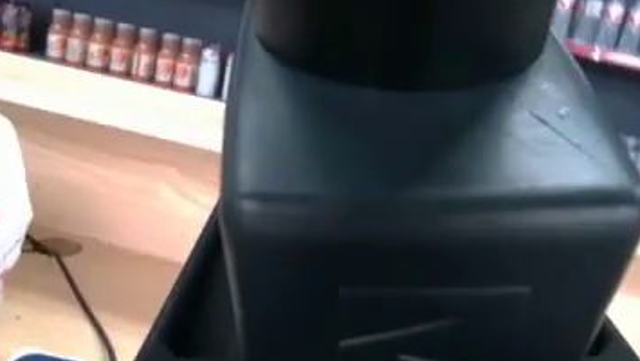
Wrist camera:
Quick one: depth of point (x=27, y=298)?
The camera depth at point (x=27, y=298) is 0.49 m.
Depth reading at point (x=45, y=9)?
Seen from the camera, point (x=45, y=9) lies at a depth of 2.01 m.
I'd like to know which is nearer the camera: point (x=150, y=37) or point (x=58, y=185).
From the camera's viewpoint, the closer of point (x=150, y=37) and point (x=58, y=185) is point (x=58, y=185).
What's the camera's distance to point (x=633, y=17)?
The z-distance from the camera to point (x=633, y=17) is 1.78 m.
